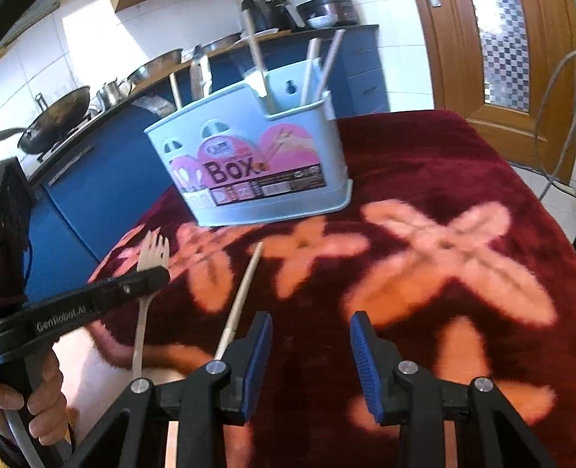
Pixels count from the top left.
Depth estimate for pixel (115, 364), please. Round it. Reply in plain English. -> Pixel (115, 364) lies at roughly 7 in from the camera.
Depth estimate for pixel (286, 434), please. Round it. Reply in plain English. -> Pixel (286, 434) lies at roughly 4 in from the camera.
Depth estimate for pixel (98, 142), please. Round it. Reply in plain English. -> Pixel (98, 142) lies at roughly 20 in from the camera.
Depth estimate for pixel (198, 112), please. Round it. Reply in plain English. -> Pixel (198, 112) lies at roughly 8 in from the camera.
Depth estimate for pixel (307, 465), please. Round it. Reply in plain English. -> Pixel (307, 465) lies at roughly 4 in from the camera.
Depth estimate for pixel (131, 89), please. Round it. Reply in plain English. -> Pixel (131, 89) lies at roughly 32 in from the camera.
